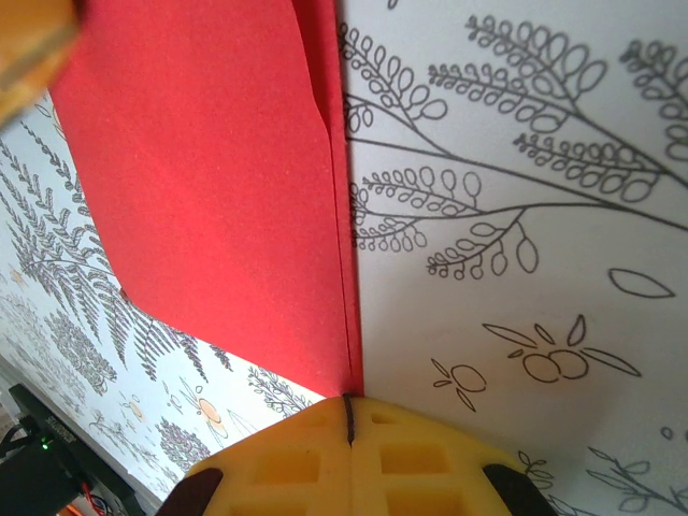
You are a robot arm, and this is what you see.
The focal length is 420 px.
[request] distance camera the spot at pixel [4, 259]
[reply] approx. 21.8 cm
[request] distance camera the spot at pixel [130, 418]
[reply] approx. 21.5 cm
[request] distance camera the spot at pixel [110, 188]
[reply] approx. 11.2 cm
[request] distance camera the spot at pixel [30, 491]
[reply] approx. 32.9 cm
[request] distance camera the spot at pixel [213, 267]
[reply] approx. 10.0 cm
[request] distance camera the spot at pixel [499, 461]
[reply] approx. 6.4 cm
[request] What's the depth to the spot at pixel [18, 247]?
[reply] approx. 19.3 cm
